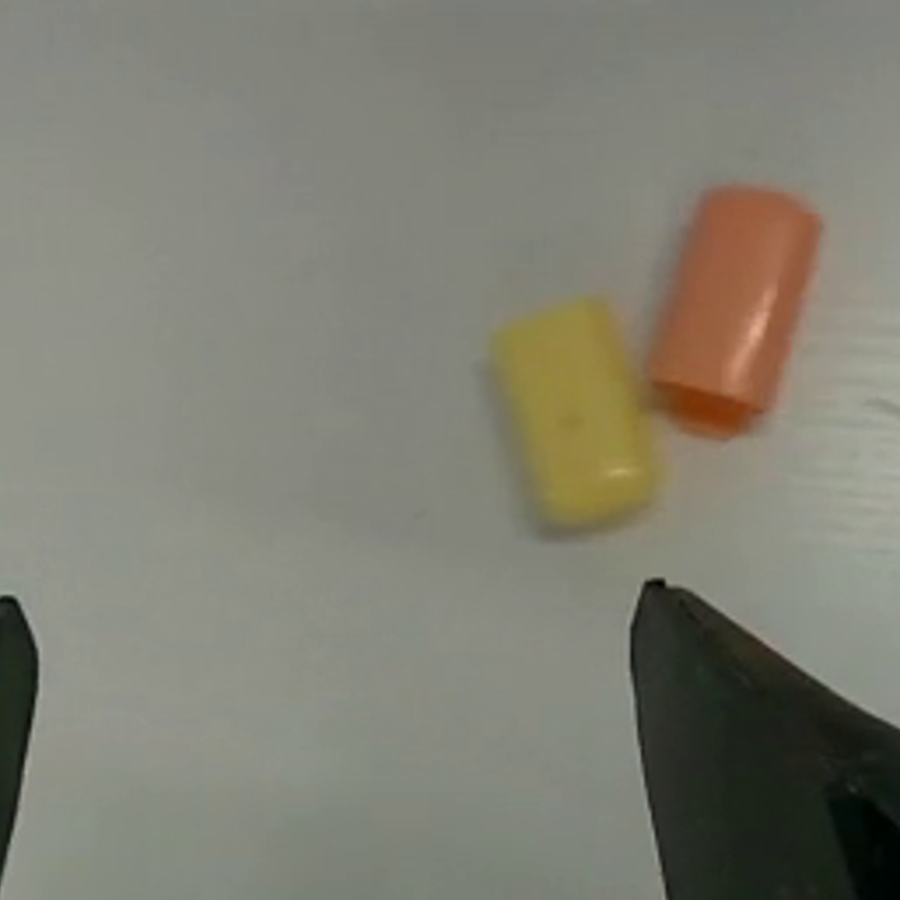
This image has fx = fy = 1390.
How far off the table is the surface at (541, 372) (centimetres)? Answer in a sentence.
Relative to the table, the height of the surface at (541, 372) is 1.6 centimetres.
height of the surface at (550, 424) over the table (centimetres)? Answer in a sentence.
Measured up from the table, the surface at (550, 424) is at 1.6 centimetres.
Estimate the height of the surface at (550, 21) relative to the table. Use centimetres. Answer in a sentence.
Measured up from the table, the surface at (550, 21) is at 0.0 centimetres.
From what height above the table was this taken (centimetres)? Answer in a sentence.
The lens's height over the table is 26.6 centimetres.
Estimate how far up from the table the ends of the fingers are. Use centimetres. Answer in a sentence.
The fingertips are 12.6 centimetres off the table.
